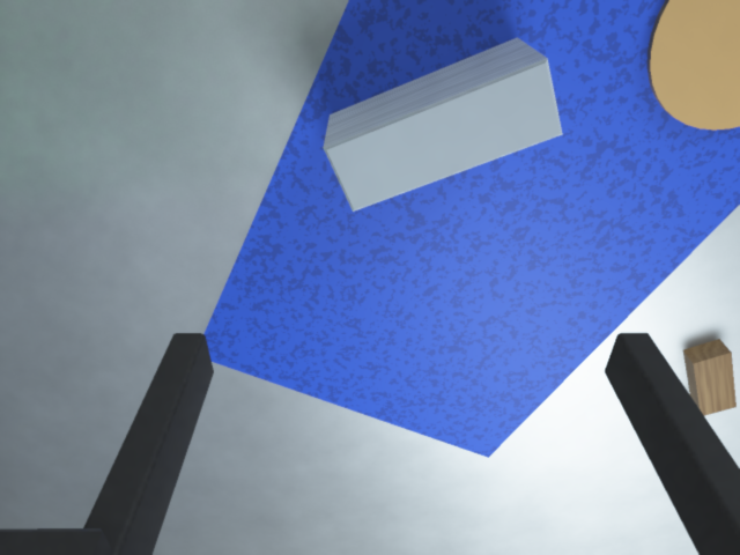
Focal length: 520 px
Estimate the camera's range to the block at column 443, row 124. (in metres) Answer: Roughly 0.239 m
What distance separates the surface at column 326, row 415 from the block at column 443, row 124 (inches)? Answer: Roughly 10.8 in
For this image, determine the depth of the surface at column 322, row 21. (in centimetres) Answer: Roughly 26.6 cm
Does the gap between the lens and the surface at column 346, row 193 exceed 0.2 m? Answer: Yes
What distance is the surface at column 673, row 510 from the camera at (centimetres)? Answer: Roughly 50.5 cm
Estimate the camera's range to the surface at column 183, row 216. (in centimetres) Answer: Roughly 32.7 cm
